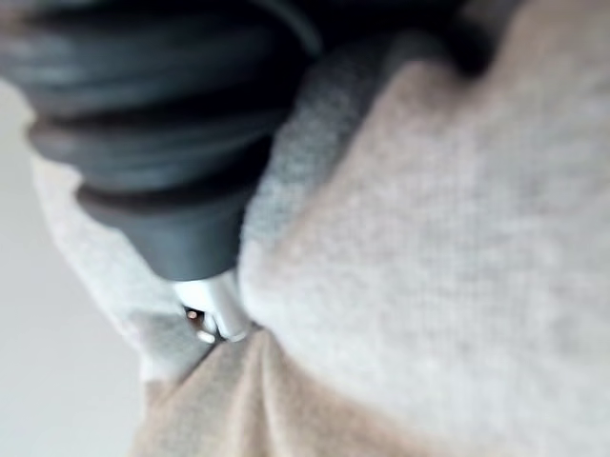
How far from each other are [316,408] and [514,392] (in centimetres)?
4.2

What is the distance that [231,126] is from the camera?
0.182ft

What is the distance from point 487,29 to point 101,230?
0.328 feet

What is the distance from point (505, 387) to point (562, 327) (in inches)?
0.54

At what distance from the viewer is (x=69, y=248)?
8.3 centimetres

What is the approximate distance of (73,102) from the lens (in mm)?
52

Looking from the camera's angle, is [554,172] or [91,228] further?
[91,228]

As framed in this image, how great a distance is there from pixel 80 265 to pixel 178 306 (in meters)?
0.030

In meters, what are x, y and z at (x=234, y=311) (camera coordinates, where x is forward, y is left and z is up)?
(0.081, 0.018, -0.021)

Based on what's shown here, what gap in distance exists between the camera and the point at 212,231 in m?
0.065

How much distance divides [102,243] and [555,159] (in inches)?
3.94

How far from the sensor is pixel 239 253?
0.072 m

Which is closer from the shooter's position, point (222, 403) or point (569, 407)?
point (569, 407)

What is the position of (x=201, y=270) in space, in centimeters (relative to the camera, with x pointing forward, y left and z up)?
(7.1, 2.4, -0.8)

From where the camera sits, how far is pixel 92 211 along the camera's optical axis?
0.062 metres

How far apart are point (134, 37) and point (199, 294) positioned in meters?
0.057

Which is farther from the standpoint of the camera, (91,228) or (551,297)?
(91,228)

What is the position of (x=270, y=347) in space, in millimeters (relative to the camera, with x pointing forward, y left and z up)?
(79, 7, -30)

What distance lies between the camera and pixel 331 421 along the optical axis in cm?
6.9

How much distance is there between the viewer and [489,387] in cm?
4.9

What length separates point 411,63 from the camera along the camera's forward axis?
5.4 cm
